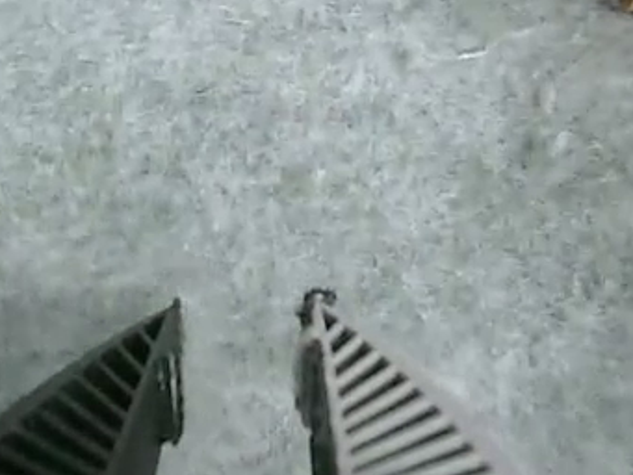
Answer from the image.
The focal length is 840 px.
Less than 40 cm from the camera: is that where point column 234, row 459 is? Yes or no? yes
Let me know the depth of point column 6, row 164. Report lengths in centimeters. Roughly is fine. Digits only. 20
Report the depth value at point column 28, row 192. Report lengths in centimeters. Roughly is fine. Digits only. 20
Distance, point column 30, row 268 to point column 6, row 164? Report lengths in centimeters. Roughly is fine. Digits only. 3
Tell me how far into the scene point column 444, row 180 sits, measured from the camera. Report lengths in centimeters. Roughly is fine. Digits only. 21
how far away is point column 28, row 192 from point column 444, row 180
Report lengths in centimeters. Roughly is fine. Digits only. 10
